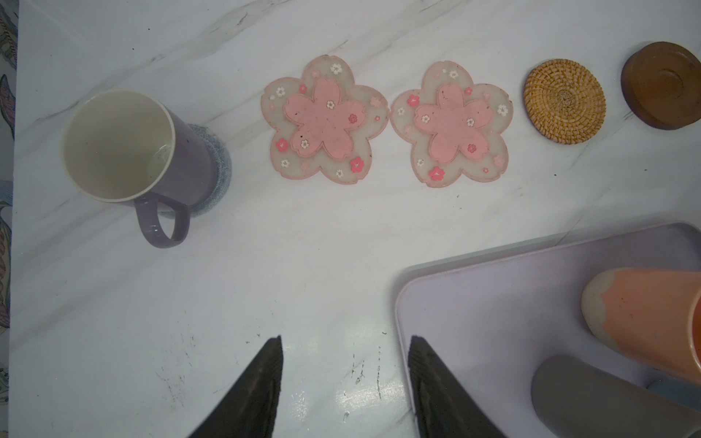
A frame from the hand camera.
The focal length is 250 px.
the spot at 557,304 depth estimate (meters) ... 0.279
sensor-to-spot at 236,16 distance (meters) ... 0.309
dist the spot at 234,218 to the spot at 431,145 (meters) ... 0.244
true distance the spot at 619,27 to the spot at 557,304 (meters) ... 0.360
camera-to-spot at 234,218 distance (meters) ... 0.278
